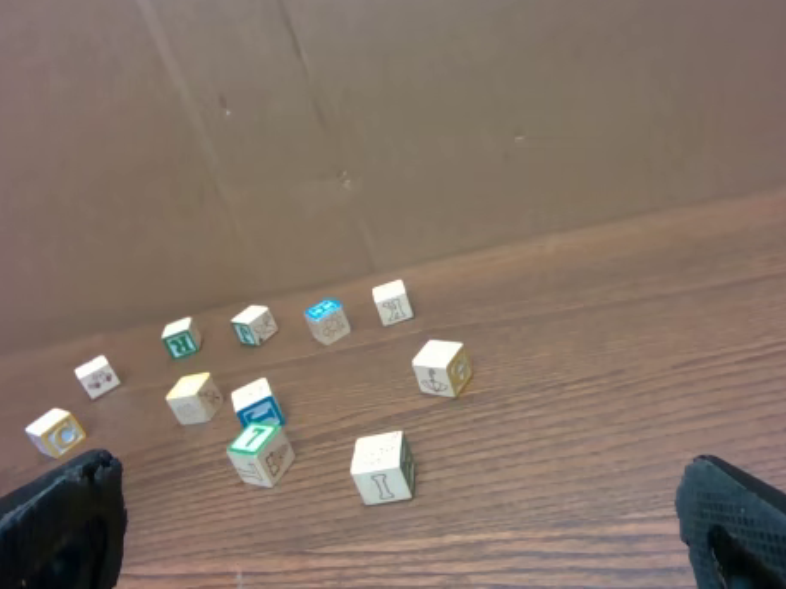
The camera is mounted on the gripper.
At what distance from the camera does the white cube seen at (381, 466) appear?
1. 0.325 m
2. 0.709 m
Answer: 1
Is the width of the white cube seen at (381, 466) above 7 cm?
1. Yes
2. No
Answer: 2
